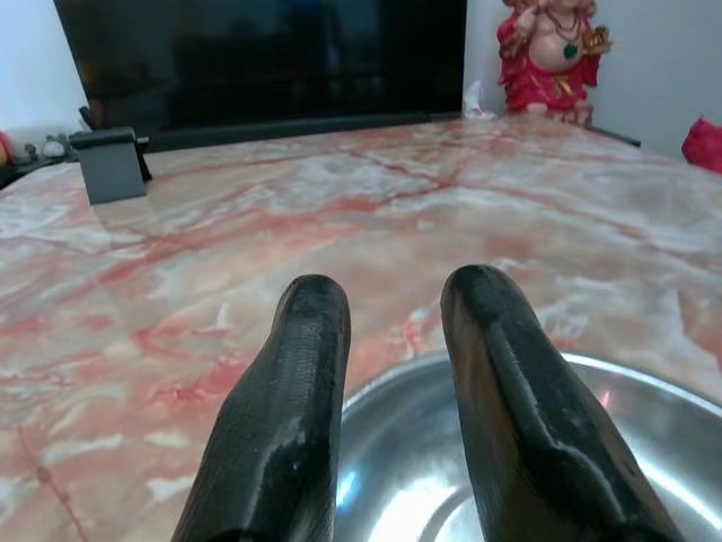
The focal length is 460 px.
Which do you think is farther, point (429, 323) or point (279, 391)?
point (429, 323)

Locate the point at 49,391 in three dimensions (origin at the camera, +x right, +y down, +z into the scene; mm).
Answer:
(-185, 69, 264)

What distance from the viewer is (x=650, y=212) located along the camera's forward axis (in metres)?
0.43

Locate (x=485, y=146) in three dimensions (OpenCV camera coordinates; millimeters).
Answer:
(175, -185, 669)

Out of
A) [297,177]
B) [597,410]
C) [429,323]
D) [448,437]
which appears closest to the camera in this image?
[597,410]

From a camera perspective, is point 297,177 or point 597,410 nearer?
point 597,410

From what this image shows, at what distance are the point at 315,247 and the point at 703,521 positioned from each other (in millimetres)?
309

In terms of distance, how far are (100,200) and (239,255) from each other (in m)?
0.27

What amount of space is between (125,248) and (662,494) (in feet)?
1.45

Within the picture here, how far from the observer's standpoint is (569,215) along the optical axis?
1.425 ft

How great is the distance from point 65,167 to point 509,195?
0.69m

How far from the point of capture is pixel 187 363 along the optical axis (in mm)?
278

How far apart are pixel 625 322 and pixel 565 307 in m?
0.04

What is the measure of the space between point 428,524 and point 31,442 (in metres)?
0.20

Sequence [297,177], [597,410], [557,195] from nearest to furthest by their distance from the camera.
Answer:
[597,410], [557,195], [297,177]

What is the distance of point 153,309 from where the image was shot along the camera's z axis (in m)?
0.33

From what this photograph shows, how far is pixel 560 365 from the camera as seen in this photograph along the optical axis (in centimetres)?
6.8

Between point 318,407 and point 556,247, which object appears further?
point 556,247

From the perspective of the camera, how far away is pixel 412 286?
13.29 inches

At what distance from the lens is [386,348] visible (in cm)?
27.8

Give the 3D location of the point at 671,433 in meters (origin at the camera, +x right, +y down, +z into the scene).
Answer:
(0.125, 0.066, 0.187)

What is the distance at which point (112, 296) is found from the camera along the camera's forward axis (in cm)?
35.4

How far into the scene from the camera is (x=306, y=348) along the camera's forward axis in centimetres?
7.1
